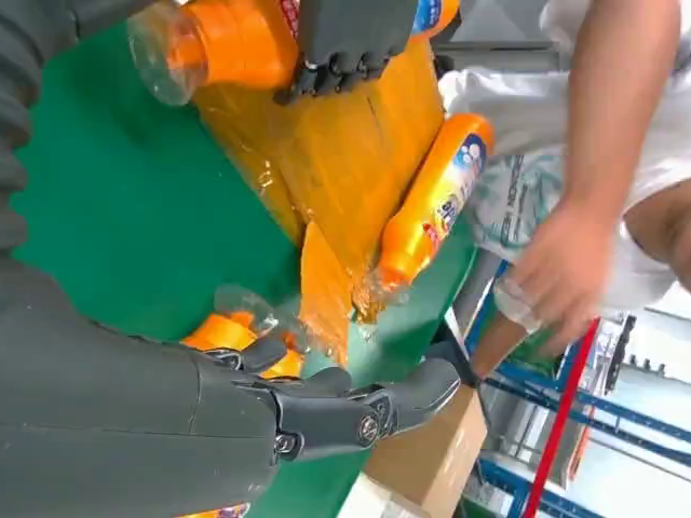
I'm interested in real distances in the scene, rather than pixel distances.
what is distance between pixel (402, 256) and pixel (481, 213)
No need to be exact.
About 31 centimeters apart.
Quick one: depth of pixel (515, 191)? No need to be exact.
It's roughly 76 centimeters from the lens.
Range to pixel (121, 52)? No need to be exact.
Its depth is about 31 centimeters.
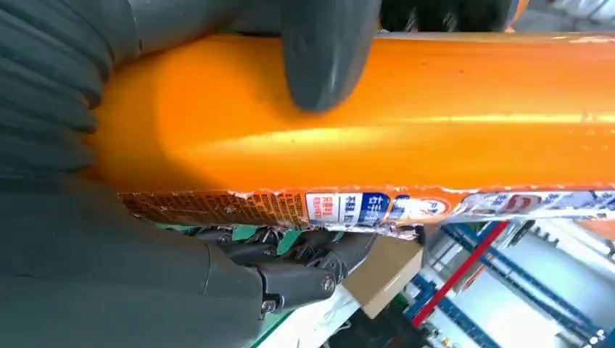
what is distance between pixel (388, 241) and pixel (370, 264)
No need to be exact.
About 8 centimeters apart.
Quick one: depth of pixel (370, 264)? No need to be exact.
It's roughly 81 centimeters from the lens.
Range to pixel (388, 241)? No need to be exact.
Its depth is about 84 centimeters.
